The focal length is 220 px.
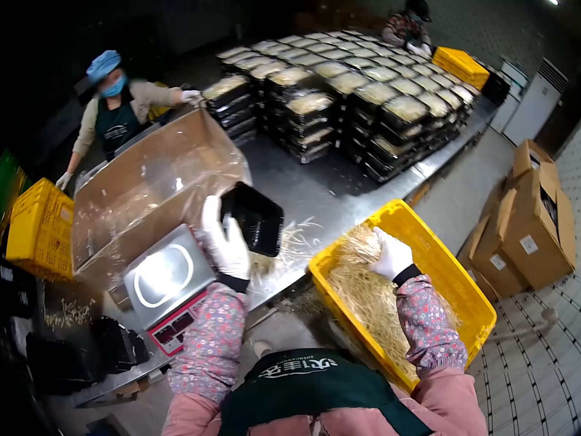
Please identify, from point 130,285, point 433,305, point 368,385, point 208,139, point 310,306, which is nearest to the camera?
point 368,385

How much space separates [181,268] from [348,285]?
0.534 metres

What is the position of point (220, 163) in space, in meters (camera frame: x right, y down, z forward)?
(-0.291, -0.223, 0.877)

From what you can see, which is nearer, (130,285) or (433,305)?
(433,305)

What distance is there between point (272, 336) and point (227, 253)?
1118mm

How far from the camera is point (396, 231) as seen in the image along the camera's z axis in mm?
790

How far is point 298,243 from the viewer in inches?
27.75

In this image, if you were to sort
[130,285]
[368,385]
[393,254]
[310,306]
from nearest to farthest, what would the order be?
[368,385]
[393,254]
[130,285]
[310,306]

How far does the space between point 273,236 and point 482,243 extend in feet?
4.823

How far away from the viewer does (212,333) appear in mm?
330

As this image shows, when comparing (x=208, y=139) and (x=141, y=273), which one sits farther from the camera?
(x=208, y=139)

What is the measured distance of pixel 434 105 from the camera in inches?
24.03

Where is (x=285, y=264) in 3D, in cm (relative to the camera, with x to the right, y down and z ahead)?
(-1.6, 14.2, 67.3)

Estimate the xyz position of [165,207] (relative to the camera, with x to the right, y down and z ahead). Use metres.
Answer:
(-0.369, -0.031, 0.582)

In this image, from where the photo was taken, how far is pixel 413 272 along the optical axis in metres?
0.409

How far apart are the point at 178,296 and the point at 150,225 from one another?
0.743 ft

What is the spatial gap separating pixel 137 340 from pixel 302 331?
0.996 metres

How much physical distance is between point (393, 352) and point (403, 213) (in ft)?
1.532

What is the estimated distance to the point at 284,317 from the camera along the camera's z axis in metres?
1.310

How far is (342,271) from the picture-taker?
77.5 cm

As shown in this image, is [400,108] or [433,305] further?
[400,108]

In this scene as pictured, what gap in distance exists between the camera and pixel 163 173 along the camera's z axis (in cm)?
89.5

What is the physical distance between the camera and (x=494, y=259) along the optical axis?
0.967m
